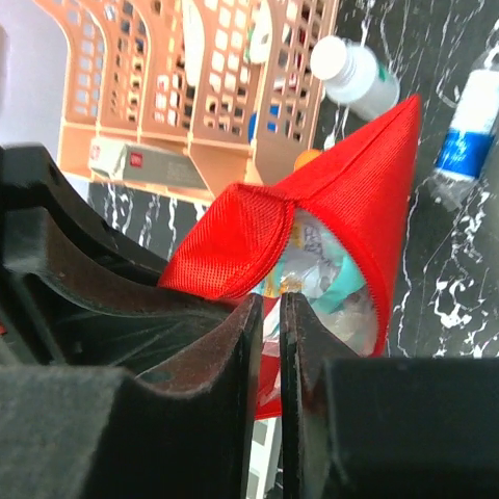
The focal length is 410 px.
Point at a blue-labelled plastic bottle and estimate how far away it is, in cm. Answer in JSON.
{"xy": [481, 106], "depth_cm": 30.9}
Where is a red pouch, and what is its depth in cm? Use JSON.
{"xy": [353, 187], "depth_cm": 15.6}
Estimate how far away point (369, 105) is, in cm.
34.6
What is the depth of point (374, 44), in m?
0.38
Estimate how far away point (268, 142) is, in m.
0.36
